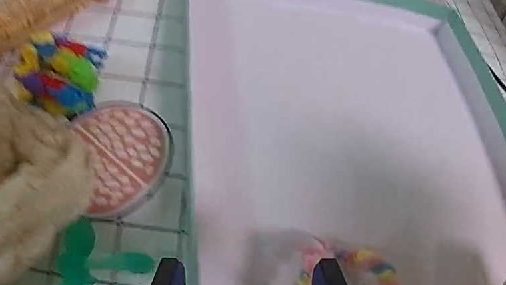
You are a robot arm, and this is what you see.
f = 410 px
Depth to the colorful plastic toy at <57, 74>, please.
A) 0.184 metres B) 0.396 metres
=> A
